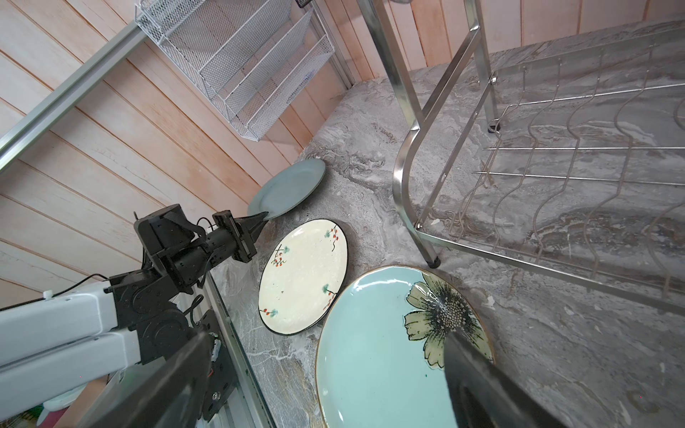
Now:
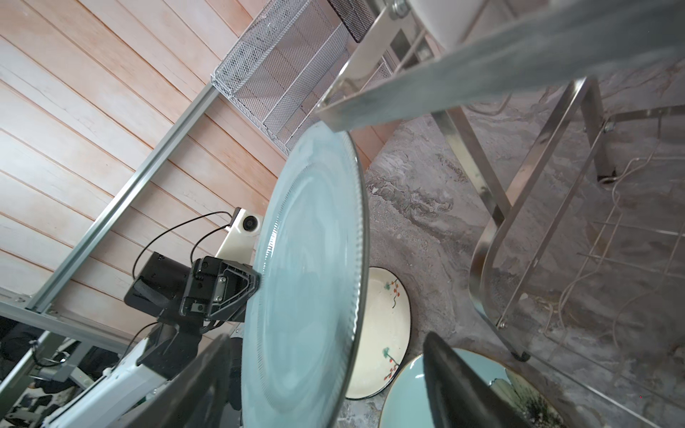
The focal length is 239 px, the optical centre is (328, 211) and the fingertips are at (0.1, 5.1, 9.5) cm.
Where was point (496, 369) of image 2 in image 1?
[416, 275]
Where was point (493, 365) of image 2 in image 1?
[414, 271]
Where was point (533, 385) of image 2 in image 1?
[441, 278]
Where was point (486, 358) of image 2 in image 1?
[409, 267]
